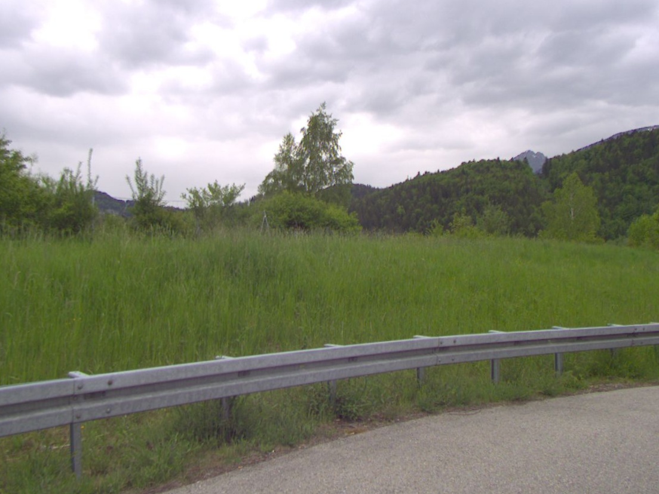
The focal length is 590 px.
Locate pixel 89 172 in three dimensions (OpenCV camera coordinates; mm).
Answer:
(-5993, -1800, 14295)

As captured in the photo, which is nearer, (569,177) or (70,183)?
(70,183)

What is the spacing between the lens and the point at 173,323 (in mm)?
7611

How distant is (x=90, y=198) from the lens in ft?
51.1

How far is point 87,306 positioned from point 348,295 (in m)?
4.31

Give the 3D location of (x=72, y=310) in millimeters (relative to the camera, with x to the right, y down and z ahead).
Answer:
(-3215, 761, 7098)

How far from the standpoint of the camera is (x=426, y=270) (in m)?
12.4

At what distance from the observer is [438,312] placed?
10.6 metres

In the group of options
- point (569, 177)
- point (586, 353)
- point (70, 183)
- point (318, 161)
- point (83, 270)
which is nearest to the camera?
point (83, 270)

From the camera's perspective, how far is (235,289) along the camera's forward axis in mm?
8706

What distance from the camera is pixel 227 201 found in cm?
1898

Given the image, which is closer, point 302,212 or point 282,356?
point 282,356

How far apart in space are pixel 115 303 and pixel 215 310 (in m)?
1.40

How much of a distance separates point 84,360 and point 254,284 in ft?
12.0

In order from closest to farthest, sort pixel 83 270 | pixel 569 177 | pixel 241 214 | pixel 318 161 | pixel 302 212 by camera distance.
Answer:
pixel 83 270 → pixel 241 214 → pixel 302 212 → pixel 318 161 → pixel 569 177

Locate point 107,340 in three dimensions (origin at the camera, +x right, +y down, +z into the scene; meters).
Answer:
(-2.68, 1.08, 6.86)

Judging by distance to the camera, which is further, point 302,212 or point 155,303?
point 302,212

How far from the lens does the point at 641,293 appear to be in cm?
1613

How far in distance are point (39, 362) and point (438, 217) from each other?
38.7 m

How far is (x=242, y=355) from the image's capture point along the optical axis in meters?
7.52

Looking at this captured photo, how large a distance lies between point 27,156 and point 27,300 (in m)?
11.3

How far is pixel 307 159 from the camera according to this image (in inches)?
1858

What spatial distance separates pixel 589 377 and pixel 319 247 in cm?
729
